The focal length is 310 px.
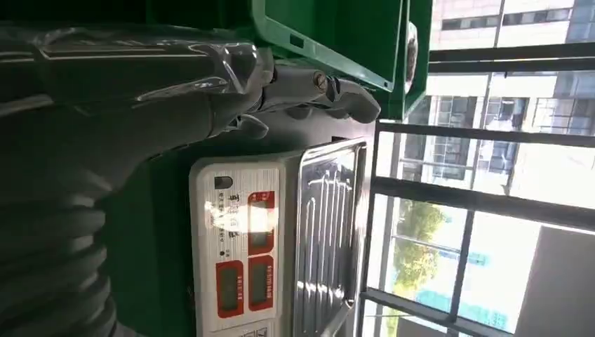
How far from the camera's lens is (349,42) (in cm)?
51.9

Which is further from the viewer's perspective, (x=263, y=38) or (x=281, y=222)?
(x=281, y=222)

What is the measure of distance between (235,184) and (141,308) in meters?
0.142

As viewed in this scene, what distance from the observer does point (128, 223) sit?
0.836 feet

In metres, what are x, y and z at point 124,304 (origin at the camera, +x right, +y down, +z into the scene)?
(-0.150, 0.117, 0.264)

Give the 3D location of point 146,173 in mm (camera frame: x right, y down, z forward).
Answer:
(-130, 3, 263)

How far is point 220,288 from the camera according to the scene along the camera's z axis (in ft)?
1.005

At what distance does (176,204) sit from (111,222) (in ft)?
0.199

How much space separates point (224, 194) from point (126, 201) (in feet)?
0.270

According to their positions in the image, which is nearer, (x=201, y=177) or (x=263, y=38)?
(x=263, y=38)

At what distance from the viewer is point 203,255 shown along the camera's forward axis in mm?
292

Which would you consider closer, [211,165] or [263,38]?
[263,38]

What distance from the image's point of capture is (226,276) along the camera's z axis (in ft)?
1.007

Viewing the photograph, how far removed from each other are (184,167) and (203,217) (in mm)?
53

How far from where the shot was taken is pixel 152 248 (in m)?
0.277

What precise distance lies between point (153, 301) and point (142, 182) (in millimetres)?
116

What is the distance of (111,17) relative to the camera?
0.725 feet

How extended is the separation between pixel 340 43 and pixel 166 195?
395mm

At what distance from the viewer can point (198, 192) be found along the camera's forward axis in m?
0.278

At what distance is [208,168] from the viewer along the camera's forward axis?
27.7 cm

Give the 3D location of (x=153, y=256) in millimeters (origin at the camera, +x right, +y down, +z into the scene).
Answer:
(-131, 80, 280)
